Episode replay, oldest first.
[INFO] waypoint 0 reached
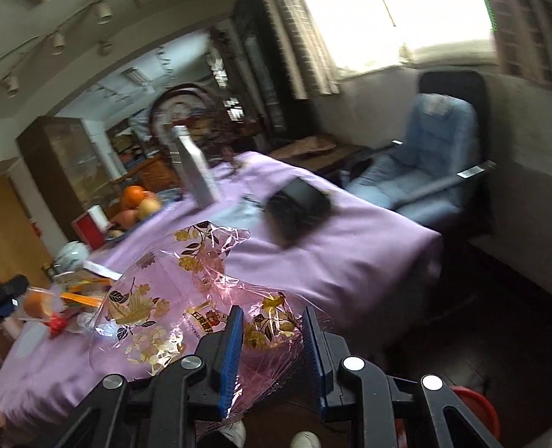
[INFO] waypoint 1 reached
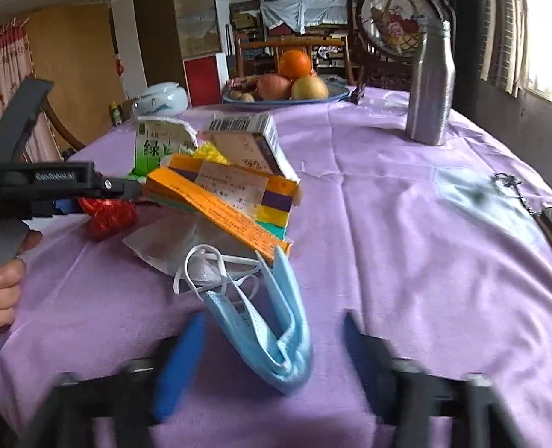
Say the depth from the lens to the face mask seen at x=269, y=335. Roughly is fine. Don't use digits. Four inches.
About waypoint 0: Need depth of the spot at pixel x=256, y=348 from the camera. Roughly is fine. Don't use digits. Four inches.
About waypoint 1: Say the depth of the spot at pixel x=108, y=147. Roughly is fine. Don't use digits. Eighteen inches.
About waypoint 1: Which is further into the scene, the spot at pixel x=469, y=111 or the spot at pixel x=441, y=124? The spot at pixel x=469, y=111.
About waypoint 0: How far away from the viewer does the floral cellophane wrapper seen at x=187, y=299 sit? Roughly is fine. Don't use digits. Five inches.
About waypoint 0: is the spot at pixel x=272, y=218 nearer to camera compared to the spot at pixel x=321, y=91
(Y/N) Y.
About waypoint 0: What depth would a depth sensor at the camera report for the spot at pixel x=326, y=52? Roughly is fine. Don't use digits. Fifty inches.
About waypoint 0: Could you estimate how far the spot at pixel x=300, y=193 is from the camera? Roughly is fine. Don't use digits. Fifteen inches.
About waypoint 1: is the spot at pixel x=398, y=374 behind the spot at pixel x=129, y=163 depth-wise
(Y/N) N.
